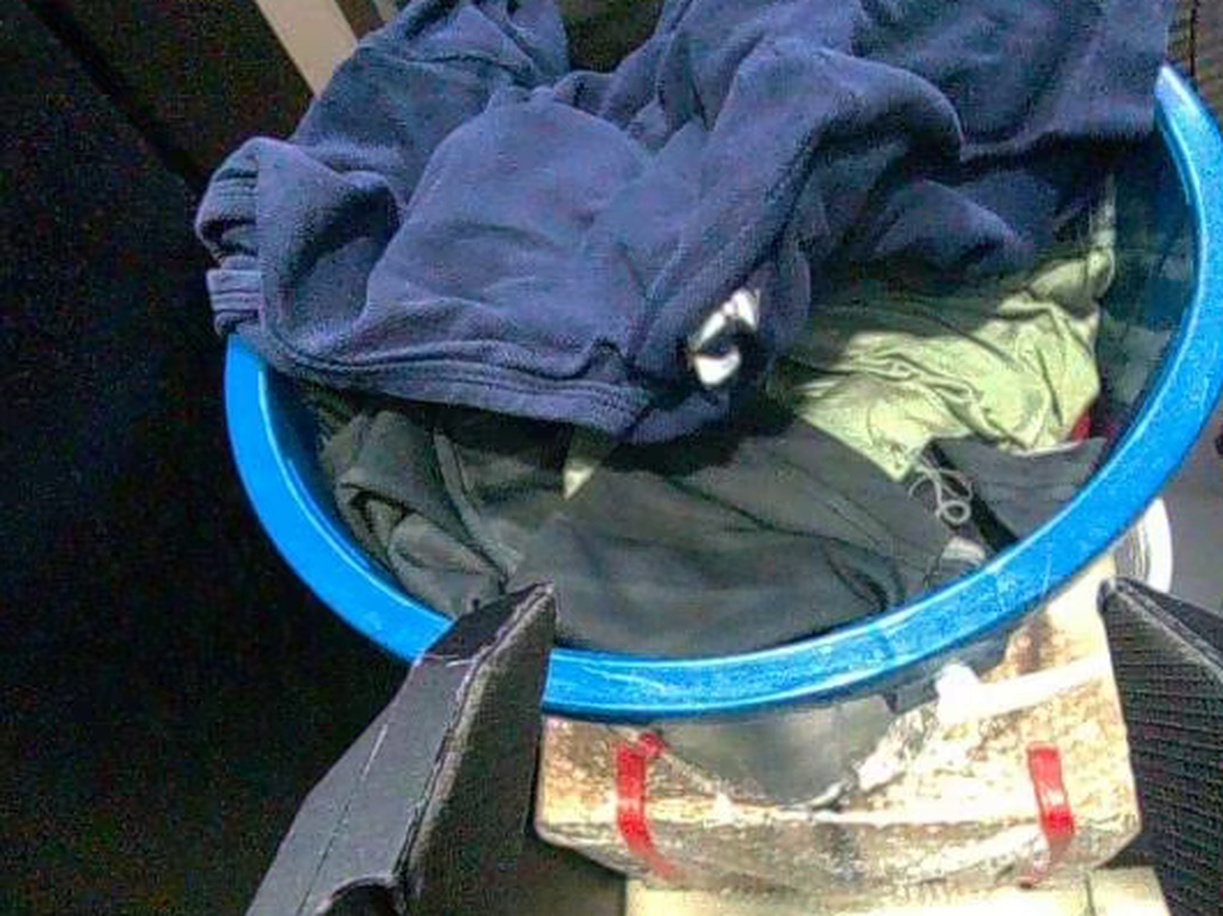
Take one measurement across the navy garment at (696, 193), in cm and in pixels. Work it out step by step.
Physical size ≈ 28.7 cm
Edges: (208, 193), (1090, 193)
Size in pixels = 1090 - 208 = 882 px
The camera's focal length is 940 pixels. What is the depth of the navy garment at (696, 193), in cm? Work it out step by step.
Depth = focal length * physical size / size in pixels = 940 * 28.7 / 882 = 30.6 cm
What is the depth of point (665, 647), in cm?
25.1
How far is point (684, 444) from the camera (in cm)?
29.8
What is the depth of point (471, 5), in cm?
32.2
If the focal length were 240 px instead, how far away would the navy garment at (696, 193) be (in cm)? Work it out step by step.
Depth = focal length * physical size / size in pixels = 240 * 28.7 / 882 = 7.8 cm
